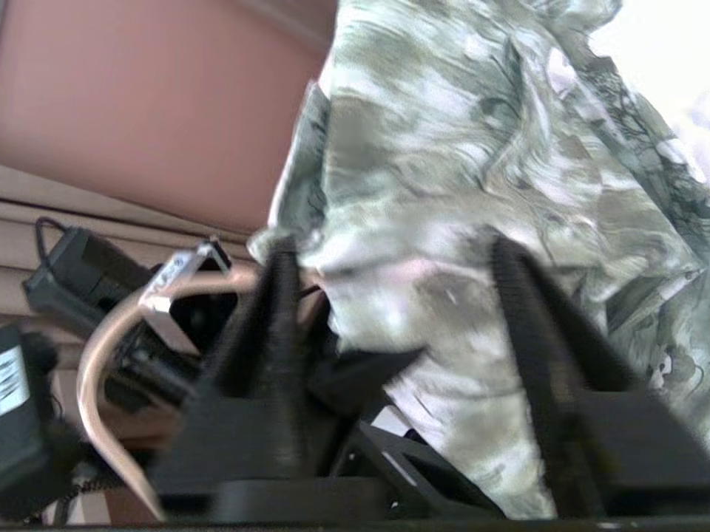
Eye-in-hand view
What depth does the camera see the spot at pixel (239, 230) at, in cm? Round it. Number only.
178

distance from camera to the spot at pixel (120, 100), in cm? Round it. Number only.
139

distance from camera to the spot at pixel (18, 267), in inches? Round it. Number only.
49

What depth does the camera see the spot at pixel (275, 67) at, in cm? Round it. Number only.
158

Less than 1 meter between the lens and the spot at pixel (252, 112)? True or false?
false

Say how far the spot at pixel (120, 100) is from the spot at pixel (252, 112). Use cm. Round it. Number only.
40

